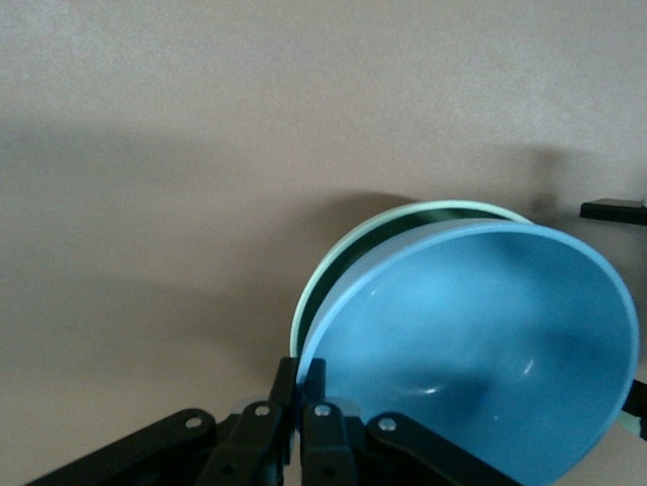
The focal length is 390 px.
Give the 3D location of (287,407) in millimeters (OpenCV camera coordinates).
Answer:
(-13, 52, 128)

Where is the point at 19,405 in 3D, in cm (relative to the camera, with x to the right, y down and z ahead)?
(-18.4, 9.5, 23.4)

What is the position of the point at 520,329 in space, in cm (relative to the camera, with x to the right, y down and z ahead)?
(9.2, 3.9, 18.5)

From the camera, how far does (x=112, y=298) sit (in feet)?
0.71

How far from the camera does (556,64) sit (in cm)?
19.3

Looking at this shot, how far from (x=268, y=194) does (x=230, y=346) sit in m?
0.09

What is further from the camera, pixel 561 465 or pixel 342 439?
pixel 561 465

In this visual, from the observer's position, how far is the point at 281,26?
18.3 centimetres

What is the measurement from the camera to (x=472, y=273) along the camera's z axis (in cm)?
17.9

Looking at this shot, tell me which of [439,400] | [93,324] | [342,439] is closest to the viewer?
[342,439]

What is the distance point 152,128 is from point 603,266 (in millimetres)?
201

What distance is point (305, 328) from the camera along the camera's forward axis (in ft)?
0.61

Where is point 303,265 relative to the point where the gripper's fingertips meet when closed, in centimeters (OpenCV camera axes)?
(-0.2, -5.2, 5.2)

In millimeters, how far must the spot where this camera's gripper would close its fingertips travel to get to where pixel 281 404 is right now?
40

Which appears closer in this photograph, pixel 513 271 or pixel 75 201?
pixel 513 271

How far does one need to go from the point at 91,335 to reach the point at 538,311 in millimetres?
236

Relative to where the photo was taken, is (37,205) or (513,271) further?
(37,205)

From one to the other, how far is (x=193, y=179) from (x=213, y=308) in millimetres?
72

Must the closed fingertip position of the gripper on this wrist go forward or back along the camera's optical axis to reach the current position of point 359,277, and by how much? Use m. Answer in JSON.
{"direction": "back", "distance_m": 0.036}

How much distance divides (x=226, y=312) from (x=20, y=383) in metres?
0.13

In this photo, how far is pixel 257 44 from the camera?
18.4 cm

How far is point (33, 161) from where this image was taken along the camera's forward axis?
0.19 m

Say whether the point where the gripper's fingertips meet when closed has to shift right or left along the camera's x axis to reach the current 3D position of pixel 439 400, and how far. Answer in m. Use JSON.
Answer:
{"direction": "right", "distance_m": 0.067}

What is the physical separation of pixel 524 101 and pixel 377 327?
5.34 inches

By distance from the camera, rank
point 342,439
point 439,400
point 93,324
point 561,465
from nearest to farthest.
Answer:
point 342,439, point 561,465, point 439,400, point 93,324

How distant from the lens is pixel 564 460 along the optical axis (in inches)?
6.44

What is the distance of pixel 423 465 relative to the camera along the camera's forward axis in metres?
0.09
